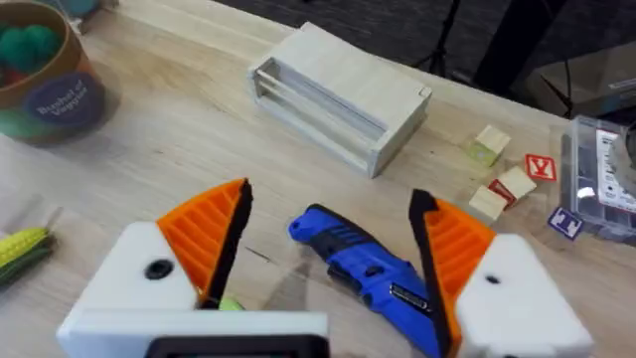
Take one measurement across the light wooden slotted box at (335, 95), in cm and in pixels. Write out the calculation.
Actual span ≈ 12.1 cm
Endpoints: (309, 137), (364, 52)
Apparent span = sqrt((364 - 309)^2 + (137 - 52)^2) = 101 px
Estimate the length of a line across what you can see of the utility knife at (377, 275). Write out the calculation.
Actual span ≈ 4.8 cm
Endpoints: (359, 297), (395, 255)
Apparent span = sqrt((395 - 359)^2 + (297 - 255)^2) = 55 px
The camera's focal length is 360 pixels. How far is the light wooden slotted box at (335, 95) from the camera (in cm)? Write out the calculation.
Depth = focal length * actual span / apparent span = 360 * 12.1 / 101 = 43.1 cm
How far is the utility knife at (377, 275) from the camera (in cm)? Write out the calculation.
Depth = focal length * actual span / apparent span = 360 * 4.8 / 55 = 31.4 cm
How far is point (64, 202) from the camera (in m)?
0.39
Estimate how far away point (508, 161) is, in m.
0.42
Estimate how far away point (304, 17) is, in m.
1.90
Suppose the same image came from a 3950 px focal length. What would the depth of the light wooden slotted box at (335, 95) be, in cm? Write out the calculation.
Depth = focal length * actual span / apparent span = 3950 * 12.1 / 101 = 473.2 cm
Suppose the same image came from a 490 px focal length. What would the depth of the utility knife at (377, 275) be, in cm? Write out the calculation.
Depth = focal length * actual span / apparent span = 490 * 4.8 / 55 = 42.8 cm
